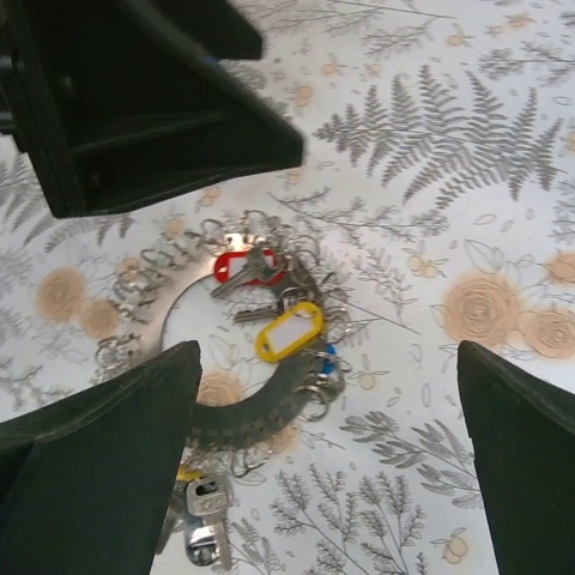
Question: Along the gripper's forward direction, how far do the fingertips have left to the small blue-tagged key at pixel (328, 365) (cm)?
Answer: approx. 6.8 centimeters

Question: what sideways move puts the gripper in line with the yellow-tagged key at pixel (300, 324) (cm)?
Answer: left: 1.8 centimeters

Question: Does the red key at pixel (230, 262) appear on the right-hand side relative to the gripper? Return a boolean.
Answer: false

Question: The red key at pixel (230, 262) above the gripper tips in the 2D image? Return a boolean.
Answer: true

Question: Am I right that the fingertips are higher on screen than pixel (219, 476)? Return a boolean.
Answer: true

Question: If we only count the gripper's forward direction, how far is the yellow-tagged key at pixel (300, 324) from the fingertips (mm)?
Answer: approx. 91 millimeters

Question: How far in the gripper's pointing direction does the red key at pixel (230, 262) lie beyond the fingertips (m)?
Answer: approx. 0.135 meters

